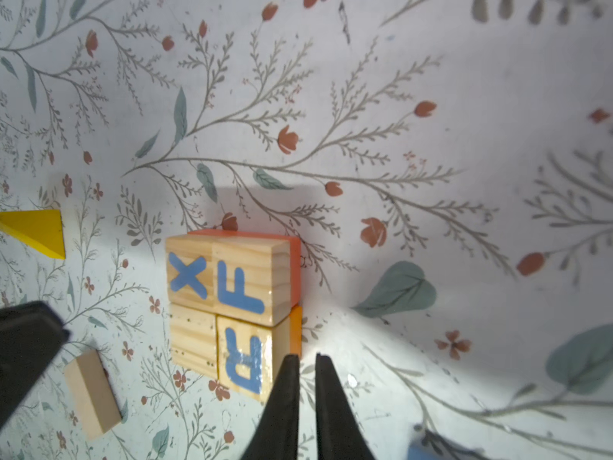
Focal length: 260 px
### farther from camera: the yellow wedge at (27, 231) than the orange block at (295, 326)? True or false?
true

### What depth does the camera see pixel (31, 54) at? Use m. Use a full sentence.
From the lens, pixel (31, 54) is about 0.216 metres away.

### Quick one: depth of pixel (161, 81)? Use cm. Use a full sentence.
The estimated depth of pixel (161, 81) from the camera is 15.2 centimetres.

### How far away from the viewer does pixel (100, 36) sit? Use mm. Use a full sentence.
The distance from the camera to pixel (100, 36) is 173 millimetres.

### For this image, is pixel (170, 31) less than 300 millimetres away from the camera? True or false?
true

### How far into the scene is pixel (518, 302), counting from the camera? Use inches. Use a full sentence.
Pixel (518, 302) sits 3.5 inches from the camera.

